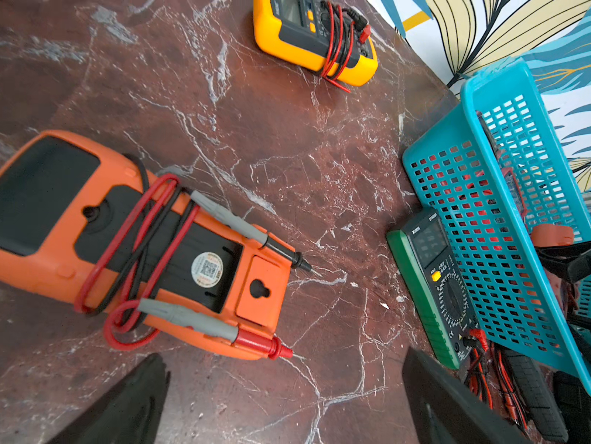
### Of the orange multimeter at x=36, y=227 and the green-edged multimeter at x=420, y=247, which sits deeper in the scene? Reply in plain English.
In this photo, of the orange multimeter at x=36, y=227 and the green-edged multimeter at x=420, y=247, the more distant one is the green-edged multimeter.

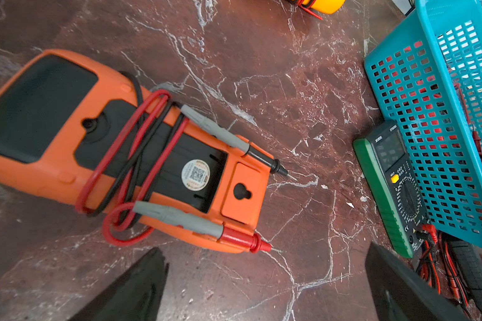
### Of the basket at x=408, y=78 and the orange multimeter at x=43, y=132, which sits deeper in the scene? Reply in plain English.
In this photo, of the basket at x=408, y=78 and the orange multimeter at x=43, y=132, the more distant one is the basket.

